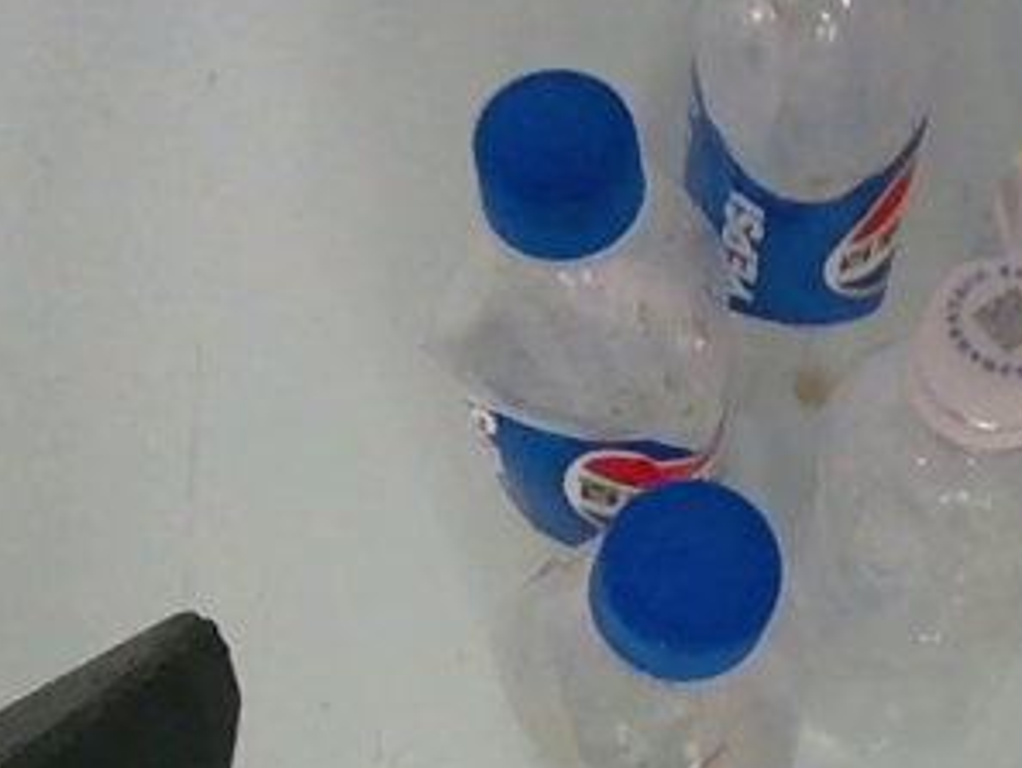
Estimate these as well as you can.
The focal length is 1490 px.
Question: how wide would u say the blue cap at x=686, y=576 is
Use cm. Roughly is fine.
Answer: 3 centimeters

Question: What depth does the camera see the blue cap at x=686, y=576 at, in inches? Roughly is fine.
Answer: 9 inches

